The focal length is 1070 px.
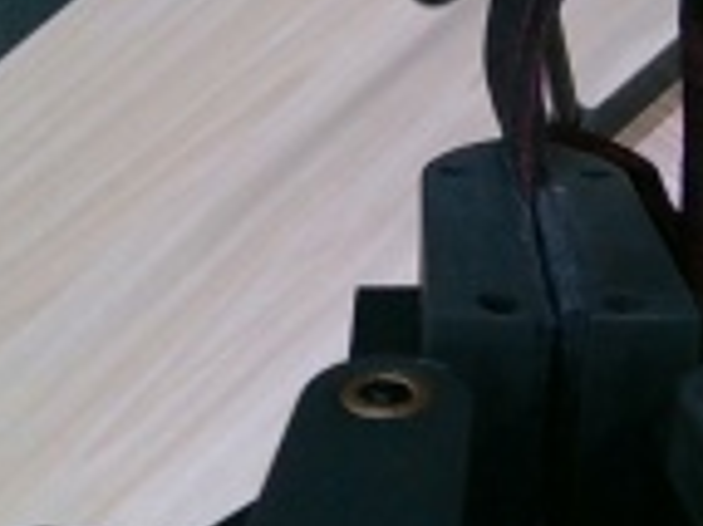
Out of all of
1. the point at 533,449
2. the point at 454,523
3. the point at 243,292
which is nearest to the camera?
the point at 454,523

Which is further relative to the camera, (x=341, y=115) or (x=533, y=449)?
(x=341, y=115)

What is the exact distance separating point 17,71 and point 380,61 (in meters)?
0.161

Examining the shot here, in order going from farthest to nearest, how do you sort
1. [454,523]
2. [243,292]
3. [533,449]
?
[243,292] > [533,449] > [454,523]

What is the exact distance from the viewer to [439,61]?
37.9cm

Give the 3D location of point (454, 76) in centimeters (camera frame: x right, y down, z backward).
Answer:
(3.7, -6.6, -37.4)

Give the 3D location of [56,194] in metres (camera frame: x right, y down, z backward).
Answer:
(-0.110, -0.026, -0.412)

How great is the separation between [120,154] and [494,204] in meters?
0.320

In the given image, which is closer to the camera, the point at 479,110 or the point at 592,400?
the point at 592,400

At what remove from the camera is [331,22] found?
1.329 ft

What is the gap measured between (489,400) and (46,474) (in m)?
0.298

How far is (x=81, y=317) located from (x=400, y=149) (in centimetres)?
12.5

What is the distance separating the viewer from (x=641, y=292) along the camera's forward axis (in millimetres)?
87

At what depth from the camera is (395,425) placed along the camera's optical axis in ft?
0.241

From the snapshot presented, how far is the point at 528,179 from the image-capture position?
0.112m

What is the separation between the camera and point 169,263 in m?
0.380

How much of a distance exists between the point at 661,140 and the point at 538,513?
25.2 centimetres

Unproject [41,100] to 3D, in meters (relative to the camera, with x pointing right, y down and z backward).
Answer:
(-0.123, -0.065, -0.438)

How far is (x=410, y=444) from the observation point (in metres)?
0.072

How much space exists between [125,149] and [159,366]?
94 millimetres

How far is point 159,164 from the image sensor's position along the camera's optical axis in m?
0.401

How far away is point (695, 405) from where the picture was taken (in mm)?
74
